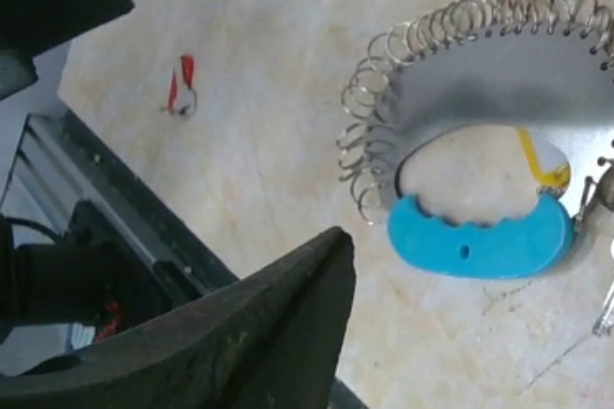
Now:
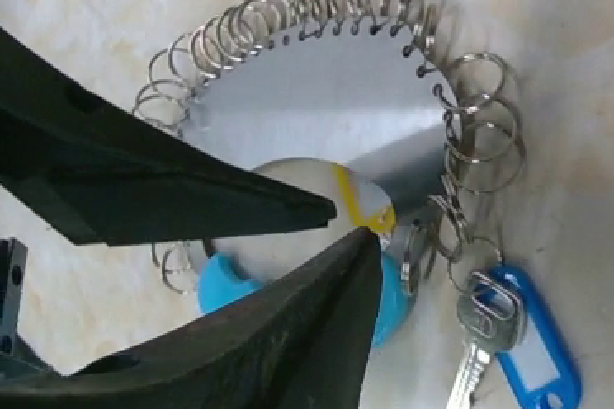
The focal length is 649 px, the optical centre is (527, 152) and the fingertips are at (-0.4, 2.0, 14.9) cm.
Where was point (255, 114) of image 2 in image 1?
[454, 89]
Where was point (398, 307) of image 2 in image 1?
[563, 245]
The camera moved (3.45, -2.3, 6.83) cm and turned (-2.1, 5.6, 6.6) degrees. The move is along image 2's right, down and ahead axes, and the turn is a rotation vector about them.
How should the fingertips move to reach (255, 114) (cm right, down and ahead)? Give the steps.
Same point in image 1: (454, 89)
Lens distortion: small
Without the rotation = (454, 89) rotated by (2.1, -5.6, -6.6) degrees = (380, 76)
Disparity in x = 380 - 255 = 125 px
Pixels from centre = 380 - 527 = -147 px
Depth = (focal length · move right - pixels from centre · move ahead) / disparity = (649 · 3.45 - (-147) · 6.83) / 125 = (2239.05 - (-1004.01)) / 125 = 3243.06 / 125 = 25.9 cm
Right of the camera = (x - centre x) · depth / focal length = (255 - 527) · 25.9 / 649 = -10.9 cm
Down from the camera = (y - centre y) · depth / focal length = (114 - 152) · 25.9 / 649 = -1.5 cm
Offset = (right, down, depth) - fingertips = (-10.9, -1.5, 25.9) - (-0.4, 2.0, 14.9) = (-10.5, -3.5, 11.0) cm
Is that point where the fingertips would close? no
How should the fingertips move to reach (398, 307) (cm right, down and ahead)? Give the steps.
Same point in image 1: (563, 245)
Lens distortion: small
Without the rotation = (563, 245) rotated by (2.1, -5.6, -6.6) degrees = (509, 220)
Disparity in x = 509 - 398 = 111 px
Pixels from centre = 509 - 527 = -18 px
Depth = (focal length · move right - pixels from centre · move ahead) / disparity = (649 · 3.45 - (-18) · 6.83) / 111 = (2239.05 - (-122.94)) / 111 = 2361.99 / 111 = 21.3 cm
Right of the camera = (x - centre x) · depth / focal length = (398 - 527) · 21.3 / 649 = -4.2 cm
Down from the camera = (y - centre y) · depth / focal length = (307 - 152) · 21.3 / 649 = 5.1 cm
Offset = (right, down, depth) - fingertips = (-4.2, 5.1, 21.3) - (-0.4, 2.0, 14.9) = (-3.8, 3.1, 6.4) cm
Is that point where the fingertips would close? no
